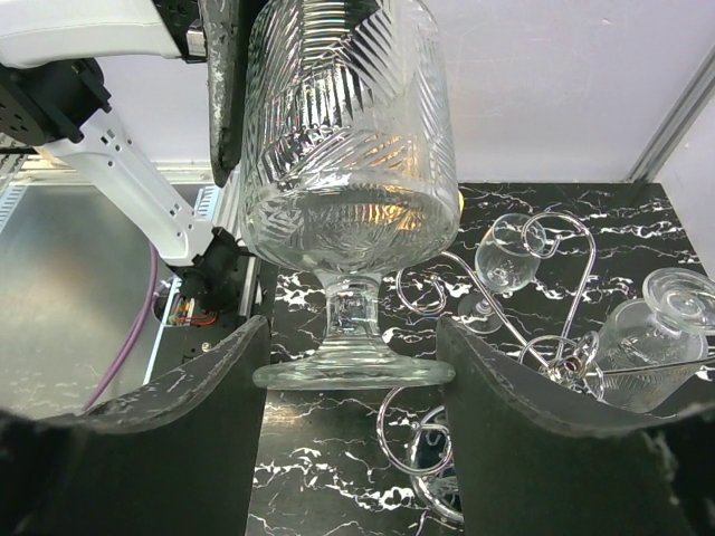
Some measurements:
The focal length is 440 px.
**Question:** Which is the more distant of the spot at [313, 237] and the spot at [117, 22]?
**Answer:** the spot at [117, 22]

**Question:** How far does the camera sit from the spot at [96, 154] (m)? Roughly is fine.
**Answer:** 0.43 metres

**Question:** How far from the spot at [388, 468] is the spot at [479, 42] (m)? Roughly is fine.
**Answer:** 0.62 metres

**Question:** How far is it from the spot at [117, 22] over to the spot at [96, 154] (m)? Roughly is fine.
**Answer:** 0.18 metres

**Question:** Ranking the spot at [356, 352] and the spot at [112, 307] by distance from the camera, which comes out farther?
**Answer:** the spot at [112, 307]

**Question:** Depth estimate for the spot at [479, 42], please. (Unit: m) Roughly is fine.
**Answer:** 0.65 metres

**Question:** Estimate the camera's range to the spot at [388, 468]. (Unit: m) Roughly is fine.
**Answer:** 0.55 metres

